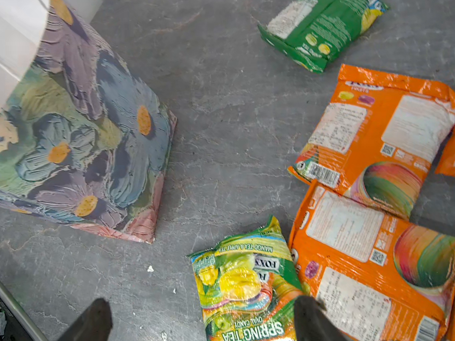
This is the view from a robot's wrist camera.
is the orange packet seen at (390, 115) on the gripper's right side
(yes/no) yes
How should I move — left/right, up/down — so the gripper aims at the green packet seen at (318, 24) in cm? 17.6 right / 8.7 up
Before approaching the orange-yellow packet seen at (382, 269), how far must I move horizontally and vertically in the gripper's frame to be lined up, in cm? 17.8 right / 10.9 down
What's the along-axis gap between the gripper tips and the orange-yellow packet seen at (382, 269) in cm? 11.8
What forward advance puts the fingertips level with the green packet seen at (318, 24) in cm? 35.8
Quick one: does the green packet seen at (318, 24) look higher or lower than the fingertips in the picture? higher
